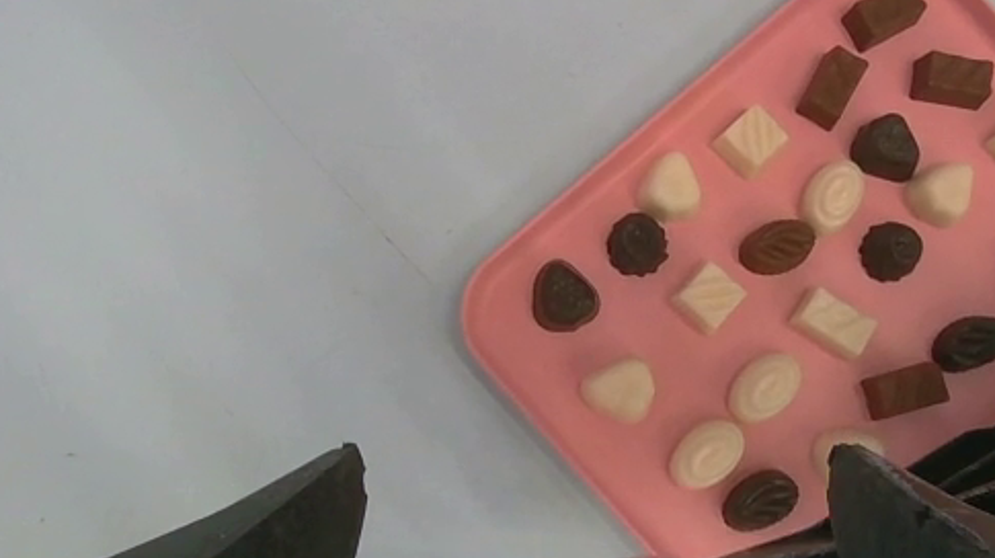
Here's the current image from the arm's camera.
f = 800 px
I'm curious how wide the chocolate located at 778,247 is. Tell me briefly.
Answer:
Just about 1.3 inches.
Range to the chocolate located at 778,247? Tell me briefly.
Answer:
14.7 inches, roughly.
